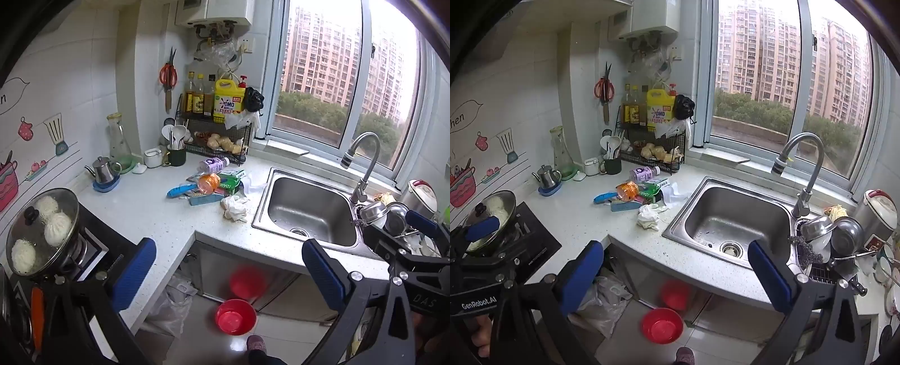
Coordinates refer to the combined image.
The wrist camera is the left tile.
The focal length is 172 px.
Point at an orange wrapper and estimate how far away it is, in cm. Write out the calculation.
Position in the image: (209, 182)
Opposite edges: (197, 185), (220, 182)
Size in pixels = √((220 - 197)² + (185 - 182)²) = 23 px
True size ≈ 7.2 cm
Depth = focal length · true size / size in pixels = 172 · 7.2 / 23 = 53.8 cm
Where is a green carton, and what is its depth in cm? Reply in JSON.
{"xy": [231, 182], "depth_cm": 59.6}
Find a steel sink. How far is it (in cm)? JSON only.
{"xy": [309, 213], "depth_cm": 81.8}
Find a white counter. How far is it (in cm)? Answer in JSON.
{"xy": [146, 205], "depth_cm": 53.2}
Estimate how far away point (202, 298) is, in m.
0.912
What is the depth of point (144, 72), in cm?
52.5
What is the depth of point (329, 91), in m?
0.660
